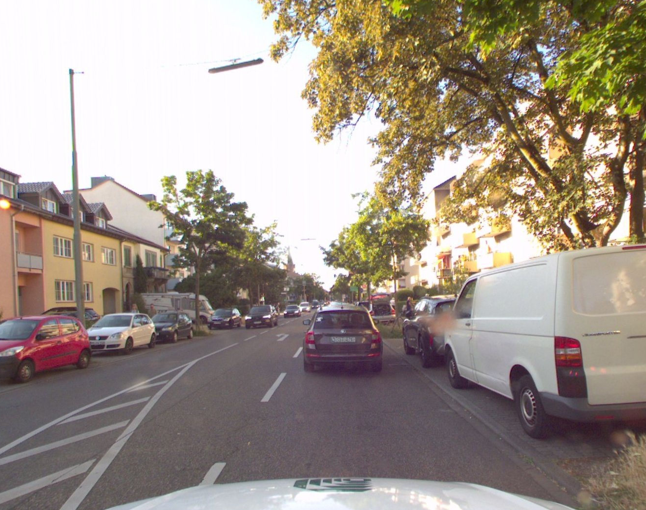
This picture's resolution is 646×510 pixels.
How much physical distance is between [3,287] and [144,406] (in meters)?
24.7

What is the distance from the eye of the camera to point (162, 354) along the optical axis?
16.8 meters

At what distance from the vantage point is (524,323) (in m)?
5.05

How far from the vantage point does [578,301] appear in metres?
4.48

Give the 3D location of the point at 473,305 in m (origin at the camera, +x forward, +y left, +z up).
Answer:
(6.81, -2.19, -0.73)

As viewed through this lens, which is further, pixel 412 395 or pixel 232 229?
pixel 232 229

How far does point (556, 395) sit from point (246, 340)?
17.2m

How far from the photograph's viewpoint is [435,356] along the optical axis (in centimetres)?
1072

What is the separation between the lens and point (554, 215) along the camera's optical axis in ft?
36.5

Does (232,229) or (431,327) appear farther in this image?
(232,229)

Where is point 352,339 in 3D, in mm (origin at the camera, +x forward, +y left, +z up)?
(9464, -590, -1697)

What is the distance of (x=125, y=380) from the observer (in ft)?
34.2

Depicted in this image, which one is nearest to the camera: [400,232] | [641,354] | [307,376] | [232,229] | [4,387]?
[641,354]

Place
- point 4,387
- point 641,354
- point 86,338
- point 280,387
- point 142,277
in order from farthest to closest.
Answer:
point 142,277
point 86,338
point 4,387
point 280,387
point 641,354

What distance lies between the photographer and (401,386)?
8383mm

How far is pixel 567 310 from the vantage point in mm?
4461

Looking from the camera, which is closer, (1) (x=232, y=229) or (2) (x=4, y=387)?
(2) (x=4, y=387)

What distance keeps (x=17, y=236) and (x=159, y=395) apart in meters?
27.9

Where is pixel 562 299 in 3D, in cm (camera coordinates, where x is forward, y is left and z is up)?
(451, -230, -43)

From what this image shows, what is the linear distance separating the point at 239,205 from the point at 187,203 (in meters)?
3.13

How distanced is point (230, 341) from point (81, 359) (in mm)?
7917

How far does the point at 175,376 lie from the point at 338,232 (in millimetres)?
41159

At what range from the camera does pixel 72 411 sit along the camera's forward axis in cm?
711
